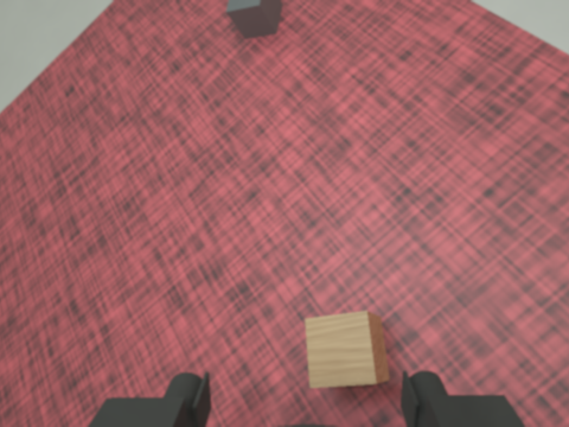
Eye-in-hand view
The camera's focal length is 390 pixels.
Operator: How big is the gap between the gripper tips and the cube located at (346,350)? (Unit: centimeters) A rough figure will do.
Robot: 8
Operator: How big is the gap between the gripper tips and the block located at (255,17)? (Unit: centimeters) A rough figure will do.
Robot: 32
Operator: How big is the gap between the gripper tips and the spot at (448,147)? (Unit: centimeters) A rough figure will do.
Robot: 20
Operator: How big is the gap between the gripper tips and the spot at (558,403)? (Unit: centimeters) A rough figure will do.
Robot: 15
